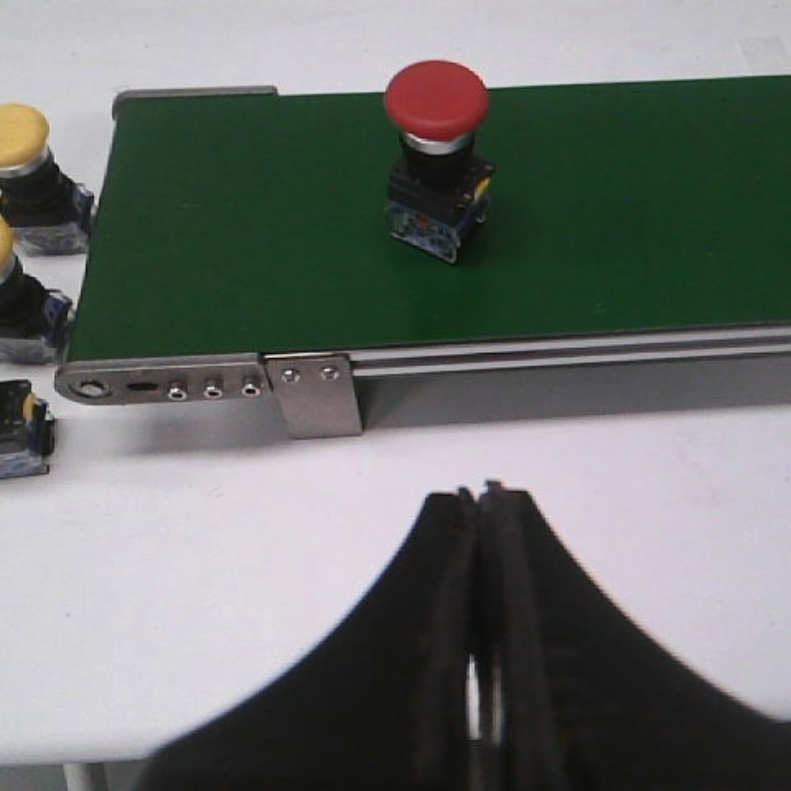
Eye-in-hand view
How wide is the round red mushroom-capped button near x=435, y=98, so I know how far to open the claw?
approximately 3.7 centimeters
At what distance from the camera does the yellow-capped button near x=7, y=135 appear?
approximately 37.2 centimeters
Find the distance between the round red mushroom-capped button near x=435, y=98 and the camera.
approximately 29.6 centimeters
